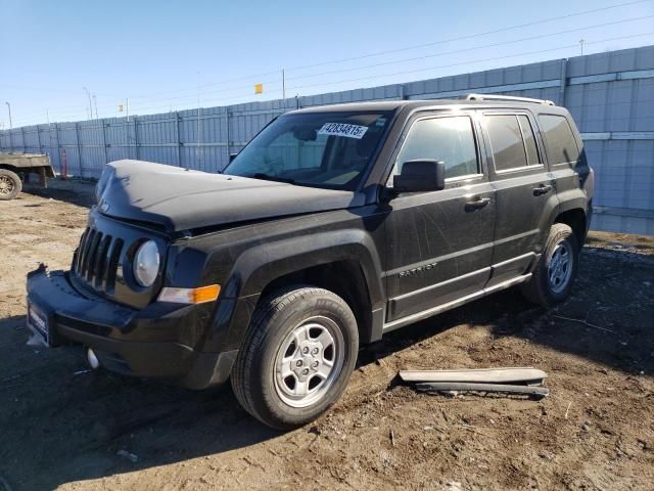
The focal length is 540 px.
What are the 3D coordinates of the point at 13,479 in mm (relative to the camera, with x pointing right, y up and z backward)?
(-1617, -1205, -2801)

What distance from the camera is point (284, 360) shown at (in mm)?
3117

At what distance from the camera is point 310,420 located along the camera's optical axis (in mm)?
3268

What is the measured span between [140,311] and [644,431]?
296 centimetres

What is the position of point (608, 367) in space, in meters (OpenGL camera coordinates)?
(2.12, -0.92, -4.09)

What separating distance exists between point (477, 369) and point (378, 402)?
89 cm

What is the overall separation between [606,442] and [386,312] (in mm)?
1477

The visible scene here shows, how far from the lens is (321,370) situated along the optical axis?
3.30 metres

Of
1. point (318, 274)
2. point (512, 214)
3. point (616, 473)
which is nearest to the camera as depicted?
point (616, 473)

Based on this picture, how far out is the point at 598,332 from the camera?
4781 millimetres

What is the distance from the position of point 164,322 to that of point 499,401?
2.23m

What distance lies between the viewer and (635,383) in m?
3.84

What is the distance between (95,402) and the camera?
11.7ft

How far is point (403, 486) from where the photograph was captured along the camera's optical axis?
2711mm

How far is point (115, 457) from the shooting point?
3.00 meters

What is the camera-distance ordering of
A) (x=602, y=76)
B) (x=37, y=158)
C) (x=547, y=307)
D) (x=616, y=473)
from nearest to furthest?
(x=616, y=473) < (x=547, y=307) < (x=602, y=76) < (x=37, y=158)

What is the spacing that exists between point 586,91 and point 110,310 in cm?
838

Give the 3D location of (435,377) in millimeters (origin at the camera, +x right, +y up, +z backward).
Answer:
(758, -922, -3781)

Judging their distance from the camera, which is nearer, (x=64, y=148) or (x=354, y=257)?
(x=354, y=257)

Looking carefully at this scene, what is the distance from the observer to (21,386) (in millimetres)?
3773

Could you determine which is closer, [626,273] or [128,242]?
[128,242]

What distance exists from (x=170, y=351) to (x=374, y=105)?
236 cm

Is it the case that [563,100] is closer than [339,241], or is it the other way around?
[339,241]
